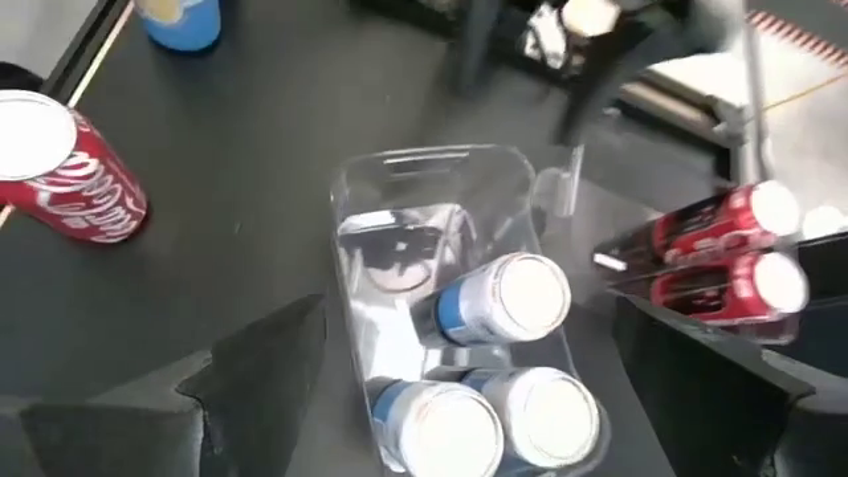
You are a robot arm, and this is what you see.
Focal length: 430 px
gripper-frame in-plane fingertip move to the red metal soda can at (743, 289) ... Right 0.28m / down 0.12m
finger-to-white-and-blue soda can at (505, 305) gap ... 0.20m
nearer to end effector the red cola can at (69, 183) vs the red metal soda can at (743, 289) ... The red cola can
